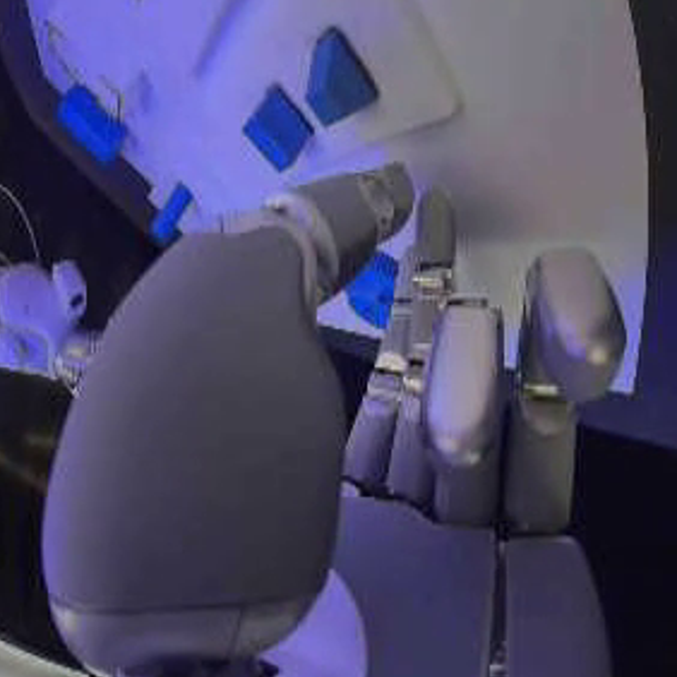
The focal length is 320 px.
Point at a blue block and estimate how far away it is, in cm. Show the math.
Position in the image: (342, 87)
Edge pixels: (315, 52), (354, 112)
Size in the image = √((354 - 315)² + (112 - 52)²) = 72 px
True size ≈ 1.9 cm
Distance = focal length × true size / size in the image = 320 × 1.9 / 72 = 8.4 cm
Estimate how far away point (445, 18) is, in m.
0.072
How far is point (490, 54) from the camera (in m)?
0.073
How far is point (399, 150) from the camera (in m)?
0.116
